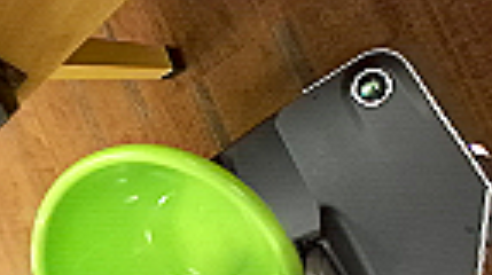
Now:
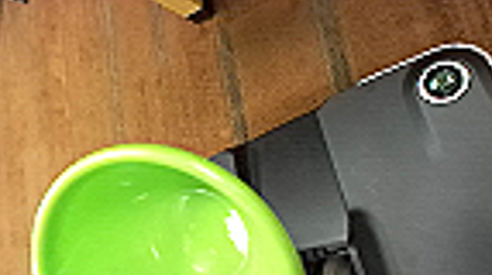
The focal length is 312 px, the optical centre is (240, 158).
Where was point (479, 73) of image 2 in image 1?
[399, 76]
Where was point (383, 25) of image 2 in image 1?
[321, 13]
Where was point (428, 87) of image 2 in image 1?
[360, 93]
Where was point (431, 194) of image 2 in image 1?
[380, 183]
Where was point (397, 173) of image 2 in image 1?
[350, 170]
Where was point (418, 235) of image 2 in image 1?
[375, 219]
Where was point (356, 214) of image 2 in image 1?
[324, 210]
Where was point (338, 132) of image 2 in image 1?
[295, 140]
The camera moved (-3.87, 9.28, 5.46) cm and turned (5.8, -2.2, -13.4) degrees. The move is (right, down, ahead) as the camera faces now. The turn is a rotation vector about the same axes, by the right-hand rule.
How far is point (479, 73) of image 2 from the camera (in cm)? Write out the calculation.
In image 1: (399, 76)
Lens distortion: small
With the camera's turn undone = (399, 76) rotated by (-5.8, 2.2, 13.4) degrees = (423, 148)
Disparity in y = 148 - 73 = 75 px
Pixels from centre = 148 - 158 = -10 px
Depth = (focal length * move down - pixels from centre * move ahead) / disparity = (312 * 9.28 - (-10) * 5.46) / 75 = (2895.36 - (-54.6)) / 75 = 2949.96 / 75 = 39.3 cm
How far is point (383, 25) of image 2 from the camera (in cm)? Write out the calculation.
In image 1: (321, 13)
Lens distortion: small
With the camera's turn undone = (321, 13) rotated by (-5.8, 2.2, 13.4) degrees = (358, 71)
Disparity in y = 71 - 25 = 46 px
Pixels from centre = 71 - 158 = -87 px
Depth = (focal length * move down - pixels from centre * move ahead) / disparity = (312 * 9.28 - (-87) * 5.46) / 46 = (2895.36 - (-475.02)) / 46 = 3370.38 / 46 = 73.3 cm
